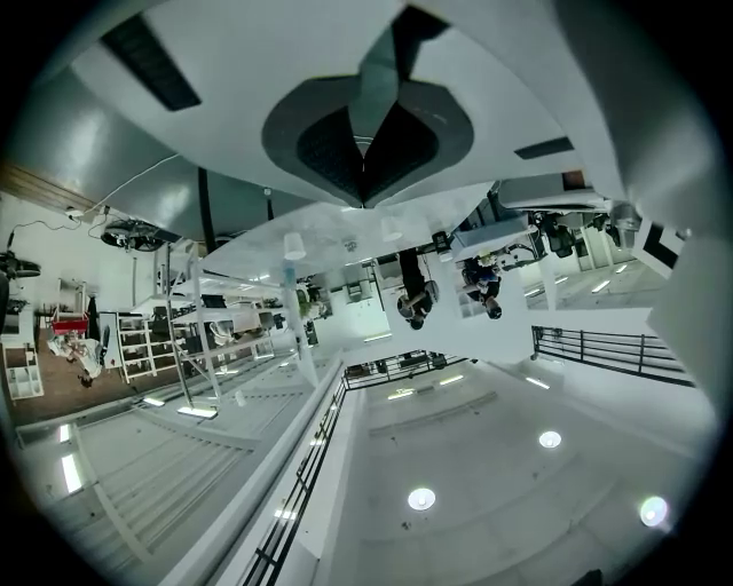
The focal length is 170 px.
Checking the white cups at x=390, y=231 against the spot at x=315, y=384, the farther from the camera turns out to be the spot at x=315, y=384.
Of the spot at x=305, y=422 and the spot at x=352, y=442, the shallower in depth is the spot at x=305, y=422.
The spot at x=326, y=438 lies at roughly 3.01 m from the camera.
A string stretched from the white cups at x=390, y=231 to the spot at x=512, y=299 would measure 4.60 m.
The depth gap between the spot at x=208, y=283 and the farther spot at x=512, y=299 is 1.71 m.
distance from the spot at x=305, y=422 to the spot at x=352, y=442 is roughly 3.01 m
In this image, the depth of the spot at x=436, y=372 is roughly 6.23 m.
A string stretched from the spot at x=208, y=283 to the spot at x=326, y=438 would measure 3.72 m.
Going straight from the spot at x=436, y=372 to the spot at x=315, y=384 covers 5.17 m.
